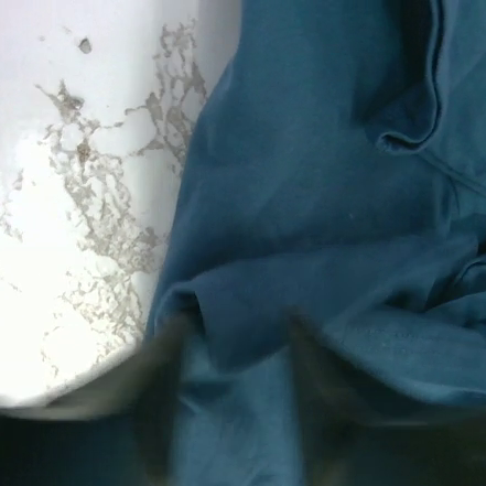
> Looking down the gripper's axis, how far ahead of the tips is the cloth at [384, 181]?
5.1 cm in the pointing direction.
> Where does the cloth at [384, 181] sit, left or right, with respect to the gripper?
My answer: right.
